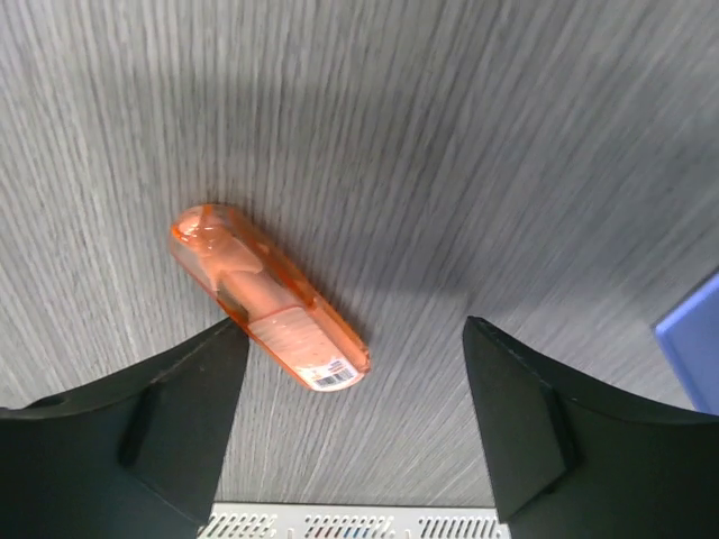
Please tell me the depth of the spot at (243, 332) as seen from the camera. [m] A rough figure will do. 0.14 meters.
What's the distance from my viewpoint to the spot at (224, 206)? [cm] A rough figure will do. 11 centimeters.
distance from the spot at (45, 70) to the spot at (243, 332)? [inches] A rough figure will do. 3 inches.
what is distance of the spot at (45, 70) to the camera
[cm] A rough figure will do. 9 centimeters.
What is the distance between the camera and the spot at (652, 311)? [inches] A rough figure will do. 6 inches.
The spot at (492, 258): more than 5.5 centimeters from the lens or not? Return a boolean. True
